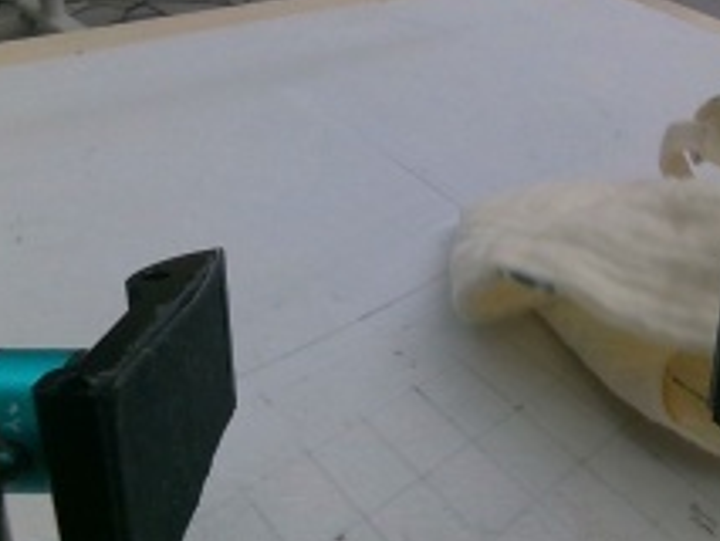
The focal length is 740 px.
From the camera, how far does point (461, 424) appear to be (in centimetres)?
20.8

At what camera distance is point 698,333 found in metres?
0.180

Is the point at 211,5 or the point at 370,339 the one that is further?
the point at 211,5

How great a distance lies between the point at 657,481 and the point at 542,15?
0.381m

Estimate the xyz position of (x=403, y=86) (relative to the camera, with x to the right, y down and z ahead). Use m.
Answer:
(0.024, -0.097, 0.383)

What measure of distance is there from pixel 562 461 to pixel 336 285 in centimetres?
9.5

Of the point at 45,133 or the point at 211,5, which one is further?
the point at 211,5

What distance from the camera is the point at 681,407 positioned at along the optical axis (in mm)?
194

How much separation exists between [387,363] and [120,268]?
0.096 m

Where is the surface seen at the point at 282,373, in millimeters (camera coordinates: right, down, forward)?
(-22, 30, 218)

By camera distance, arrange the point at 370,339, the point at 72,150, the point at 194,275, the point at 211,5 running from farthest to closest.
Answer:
the point at 211,5, the point at 72,150, the point at 370,339, the point at 194,275

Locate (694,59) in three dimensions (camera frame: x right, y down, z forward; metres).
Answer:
(0.217, -0.137, 0.461)

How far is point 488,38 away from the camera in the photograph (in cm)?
44.9

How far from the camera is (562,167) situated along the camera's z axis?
1.087 ft

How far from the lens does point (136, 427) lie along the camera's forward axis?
73 millimetres

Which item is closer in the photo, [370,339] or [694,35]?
[370,339]

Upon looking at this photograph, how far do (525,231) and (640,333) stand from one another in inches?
1.98

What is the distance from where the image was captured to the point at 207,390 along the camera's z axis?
9.5cm

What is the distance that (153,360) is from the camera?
0.078 m

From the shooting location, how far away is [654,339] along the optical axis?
0.614 feet

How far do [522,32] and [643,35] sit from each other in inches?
3.65

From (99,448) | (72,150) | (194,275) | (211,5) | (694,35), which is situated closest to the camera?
(99,448)

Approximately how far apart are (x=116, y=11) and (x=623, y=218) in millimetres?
2128
